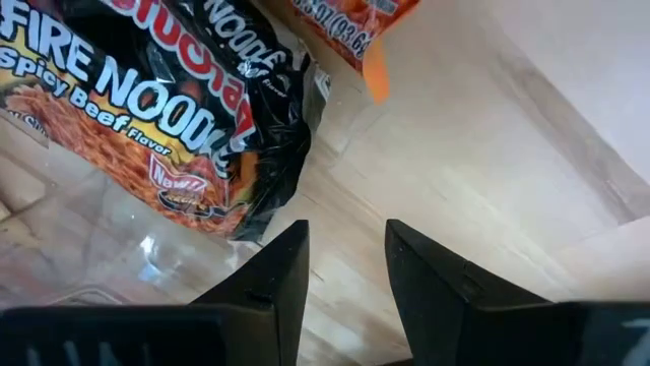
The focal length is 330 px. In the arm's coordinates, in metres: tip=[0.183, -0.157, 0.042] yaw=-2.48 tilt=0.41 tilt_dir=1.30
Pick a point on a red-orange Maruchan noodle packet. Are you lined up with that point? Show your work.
Red-orange Maruchan noodle packet: pixel (348, 21)
Going straight down, the gripper lands at: (383, 166)
Offset right in the picture ≈ -0.009 m
Offset up in the picture ≈ 0.064 m
Picture right, in the arm's axes = (cos(yaw), sin(yaw)) = (cos(-2.48), sin(-2.48)) = (-0.789, -0.614)
Picture up, in the arm's axes = (-sin(yaw), cos(yaw)) = (0.614, -0.789)
Move = offset right × picture right + offset up × picture up = -0.009 × (-0.789, -0.614) + 0.064 × (0.614, -0.789) = (0.046, -0.045) m
Goal = tip + move = (0.183, -0.157) + (0.046, -0.045) = (0.229, -0.202) m
Length of the move = √(0.046² + (-0.045)²) = 0.064 m
Lined up (within 0.02 m)? 0.064 ≥ 0.02, so no
